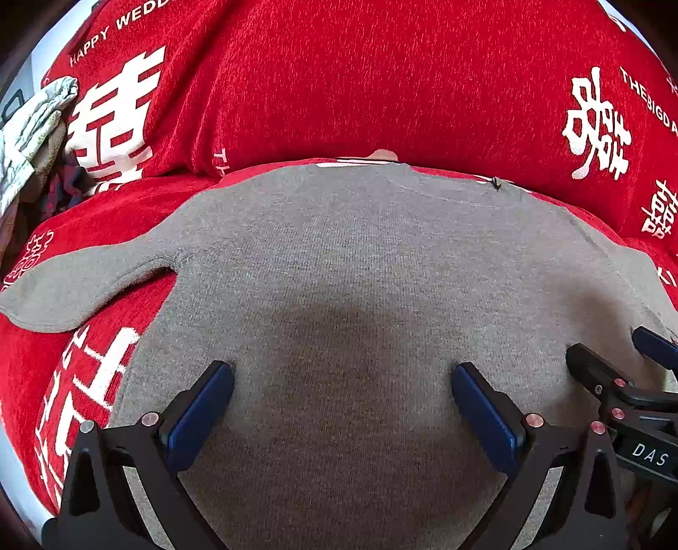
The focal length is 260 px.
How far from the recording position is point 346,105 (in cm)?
26.1

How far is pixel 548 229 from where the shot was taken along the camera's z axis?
0.20m

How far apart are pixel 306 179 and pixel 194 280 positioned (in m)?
0.16

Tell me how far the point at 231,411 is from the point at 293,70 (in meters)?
0.35

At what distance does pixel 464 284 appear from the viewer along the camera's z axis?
14.5cm

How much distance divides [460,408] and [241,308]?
4.60 inches

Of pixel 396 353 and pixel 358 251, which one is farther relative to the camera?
pixel 358 251

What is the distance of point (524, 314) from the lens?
0.13 meters

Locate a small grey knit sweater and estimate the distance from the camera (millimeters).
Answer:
[360, 262], 157 millimeters

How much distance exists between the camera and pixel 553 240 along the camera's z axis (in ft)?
0.61

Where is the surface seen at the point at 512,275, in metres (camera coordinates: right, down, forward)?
(0.116, -0.009, 0.151)

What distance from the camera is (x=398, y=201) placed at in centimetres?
21.7

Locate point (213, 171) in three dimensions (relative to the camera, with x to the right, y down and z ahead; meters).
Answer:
(-0.214, -0.196, 0.369)

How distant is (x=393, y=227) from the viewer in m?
0.18

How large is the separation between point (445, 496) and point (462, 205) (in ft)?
0.75

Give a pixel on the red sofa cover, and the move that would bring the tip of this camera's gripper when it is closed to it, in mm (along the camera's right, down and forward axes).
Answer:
[382,85], offset (47, -272, 105)

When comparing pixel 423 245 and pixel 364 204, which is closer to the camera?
pixel 423 245

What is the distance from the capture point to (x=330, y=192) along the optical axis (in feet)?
0.74
